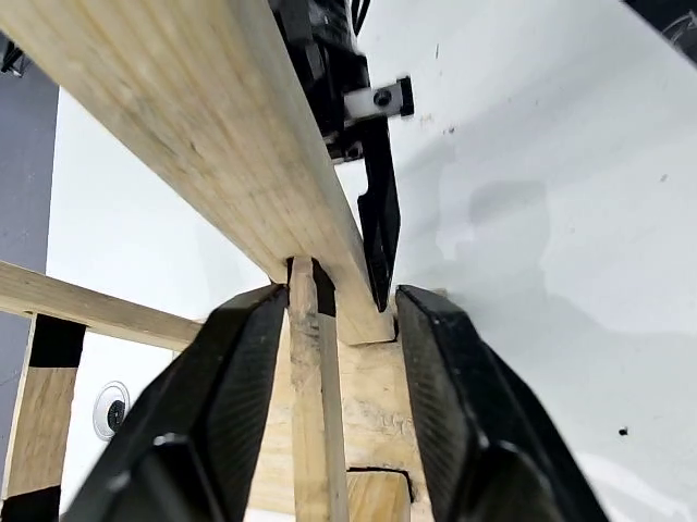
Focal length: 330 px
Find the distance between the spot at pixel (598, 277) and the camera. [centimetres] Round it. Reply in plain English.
The depth is 20 cm.
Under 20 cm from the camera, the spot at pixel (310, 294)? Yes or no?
yes
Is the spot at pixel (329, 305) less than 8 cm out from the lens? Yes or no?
no
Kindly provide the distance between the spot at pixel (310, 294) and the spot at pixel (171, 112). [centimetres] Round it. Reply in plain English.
roughly 6 cm
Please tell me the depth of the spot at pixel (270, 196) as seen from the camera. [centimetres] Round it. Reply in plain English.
Somewhere near 9 cm.
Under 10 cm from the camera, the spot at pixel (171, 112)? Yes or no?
yes
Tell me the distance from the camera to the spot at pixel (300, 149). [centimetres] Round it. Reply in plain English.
That's 8 cm.
